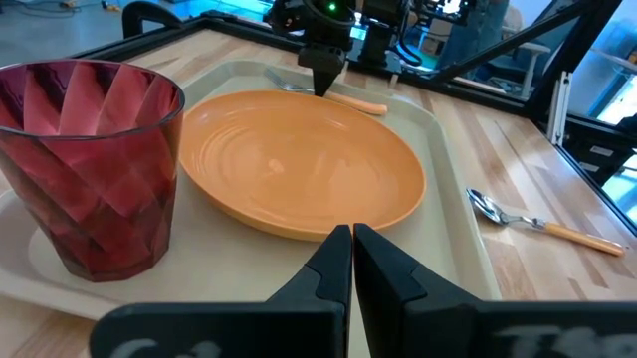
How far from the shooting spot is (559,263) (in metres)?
0.329

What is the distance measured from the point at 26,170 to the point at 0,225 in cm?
10.6

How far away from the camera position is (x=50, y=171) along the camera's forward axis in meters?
0.142

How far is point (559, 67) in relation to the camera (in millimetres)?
639

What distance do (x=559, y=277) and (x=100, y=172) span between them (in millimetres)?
386

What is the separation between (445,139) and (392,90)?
234 millimetres

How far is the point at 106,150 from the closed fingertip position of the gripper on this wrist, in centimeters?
11.8

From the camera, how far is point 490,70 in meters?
2.662

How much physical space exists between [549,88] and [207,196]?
2.370 feet

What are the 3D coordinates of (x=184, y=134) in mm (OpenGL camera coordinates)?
(-131, 46, -307)

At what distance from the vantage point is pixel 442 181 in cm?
38.8

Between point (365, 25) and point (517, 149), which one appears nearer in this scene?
point (517, 149)

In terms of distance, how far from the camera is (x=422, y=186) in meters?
0.320

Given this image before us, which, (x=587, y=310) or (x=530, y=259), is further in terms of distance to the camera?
(x=530, y=259)

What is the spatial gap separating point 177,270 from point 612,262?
17.34 inches

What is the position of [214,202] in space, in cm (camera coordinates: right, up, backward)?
(-8.4, -1.5, -25.2)

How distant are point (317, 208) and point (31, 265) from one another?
0.679ft

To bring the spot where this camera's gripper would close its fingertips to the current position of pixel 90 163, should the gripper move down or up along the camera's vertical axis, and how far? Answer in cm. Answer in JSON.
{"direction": "up", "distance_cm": 2.8}

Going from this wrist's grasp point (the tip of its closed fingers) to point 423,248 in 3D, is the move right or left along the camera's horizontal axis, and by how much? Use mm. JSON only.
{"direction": "right", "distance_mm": 85}

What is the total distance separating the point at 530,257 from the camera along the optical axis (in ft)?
1.074

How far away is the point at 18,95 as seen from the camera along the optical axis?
0.168 m

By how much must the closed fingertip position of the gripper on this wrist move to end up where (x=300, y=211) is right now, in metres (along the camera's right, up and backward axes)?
(-0.029, -0.007, -0.182)

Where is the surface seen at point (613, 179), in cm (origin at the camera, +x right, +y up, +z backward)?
(68.8, 0.8, -75.1)

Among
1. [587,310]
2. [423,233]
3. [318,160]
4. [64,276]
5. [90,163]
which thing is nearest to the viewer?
[587,310]

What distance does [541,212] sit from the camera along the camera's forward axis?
0.403 meters

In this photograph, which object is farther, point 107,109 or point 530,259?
point 530,259

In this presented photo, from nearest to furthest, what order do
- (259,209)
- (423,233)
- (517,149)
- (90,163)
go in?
(90,163) < (259,209) < (423,233) < (517,149)
